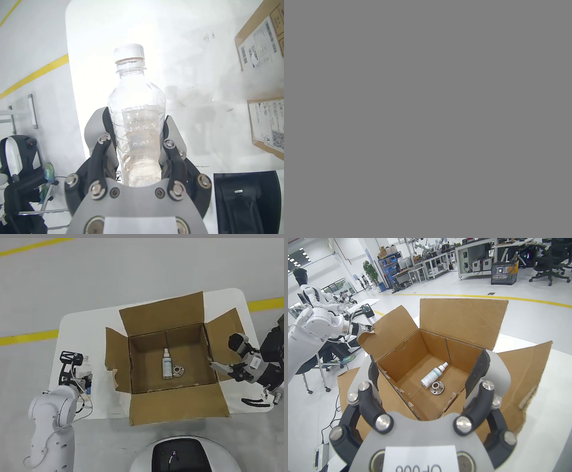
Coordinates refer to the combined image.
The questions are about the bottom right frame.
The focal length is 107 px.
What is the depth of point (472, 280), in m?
2.959
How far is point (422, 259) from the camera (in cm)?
441.2
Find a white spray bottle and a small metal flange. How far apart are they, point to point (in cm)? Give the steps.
White spray bottle: at (433, 374), depth ~ 42.1 cm
Small metal flange: at (437, 388), depth ~ 38.7 cm
Difference across the image ~ 4.5 cm
Depth difference = 42.1 - 38.7 = 3.4 cm
Straight-line distance = sqrt(difference across the image**2 + depth difference**2) = sqrt(4.5**2 + 3.4**2) = 5.6 cm
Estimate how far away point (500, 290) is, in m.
2.069
